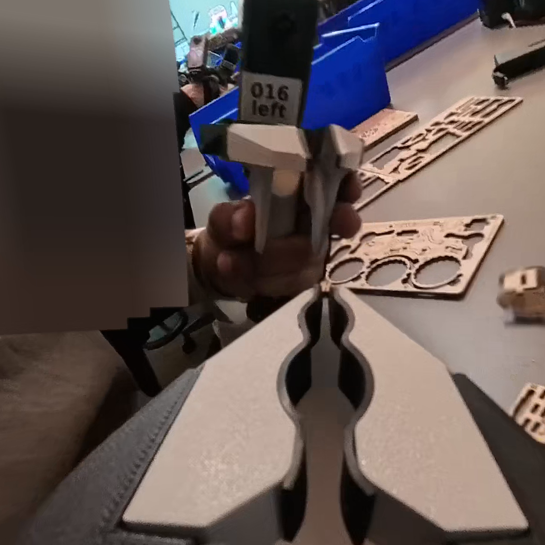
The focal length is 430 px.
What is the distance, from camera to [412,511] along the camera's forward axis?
0.059 meters

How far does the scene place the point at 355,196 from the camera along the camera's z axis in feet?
0.758

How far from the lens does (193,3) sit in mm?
5097

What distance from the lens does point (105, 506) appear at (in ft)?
0.216

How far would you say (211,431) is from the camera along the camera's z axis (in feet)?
0.257

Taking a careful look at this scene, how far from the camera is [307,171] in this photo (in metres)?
0.236

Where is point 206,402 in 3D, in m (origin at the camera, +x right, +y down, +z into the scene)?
(-0.013, 0.027, 0.086)

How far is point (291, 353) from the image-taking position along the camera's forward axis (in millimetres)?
98

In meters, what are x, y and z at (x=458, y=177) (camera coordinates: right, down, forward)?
(0.176, -0.085, 0.392)

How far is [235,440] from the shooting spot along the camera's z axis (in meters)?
0.076

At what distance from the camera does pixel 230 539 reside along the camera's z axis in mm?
62
